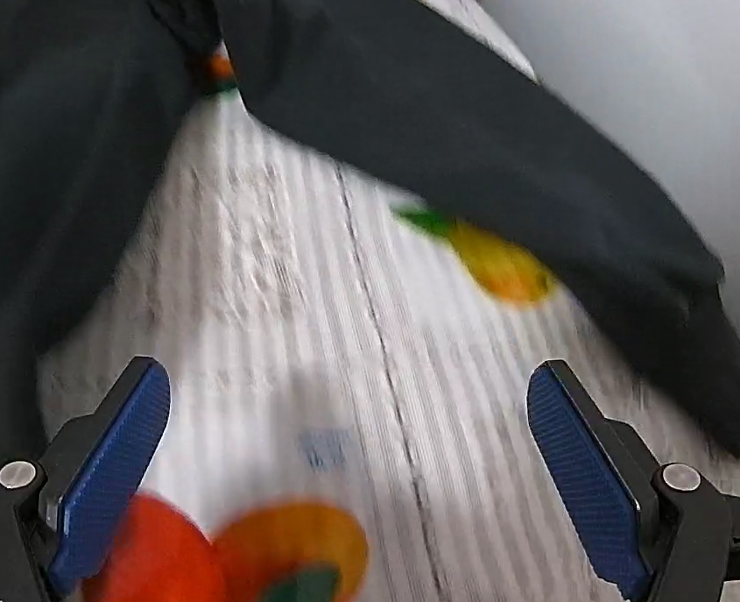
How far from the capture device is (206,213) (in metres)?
0.216

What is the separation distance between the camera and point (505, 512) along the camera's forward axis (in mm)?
163

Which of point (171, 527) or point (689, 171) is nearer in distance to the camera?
point (171, 527)

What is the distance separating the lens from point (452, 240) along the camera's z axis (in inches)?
8.98

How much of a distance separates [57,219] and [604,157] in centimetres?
26.2

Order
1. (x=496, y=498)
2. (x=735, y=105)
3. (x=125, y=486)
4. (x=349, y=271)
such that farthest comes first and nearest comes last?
(x=735, y=105)
(x=349, y=271)
(x=496, y=498)
(x=125, y=486)

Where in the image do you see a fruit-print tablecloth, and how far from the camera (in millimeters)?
(338, 291), 204 millimeters

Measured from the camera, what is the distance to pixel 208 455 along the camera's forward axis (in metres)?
0.159

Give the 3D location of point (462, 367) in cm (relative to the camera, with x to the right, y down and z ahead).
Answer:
(3.3, 2.4, 19.3)

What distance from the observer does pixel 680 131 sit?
0.309 meters

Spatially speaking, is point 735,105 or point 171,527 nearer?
point 171,527

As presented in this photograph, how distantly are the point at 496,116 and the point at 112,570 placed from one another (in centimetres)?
26.3

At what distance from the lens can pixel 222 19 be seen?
0.745 feet

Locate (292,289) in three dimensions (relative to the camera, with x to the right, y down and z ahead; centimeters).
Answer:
(-2.9, -0.4, 20.1)

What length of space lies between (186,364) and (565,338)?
142 mm

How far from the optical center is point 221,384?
0.570 ft

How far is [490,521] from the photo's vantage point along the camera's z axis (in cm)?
16.1

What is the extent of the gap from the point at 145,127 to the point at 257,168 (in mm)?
56
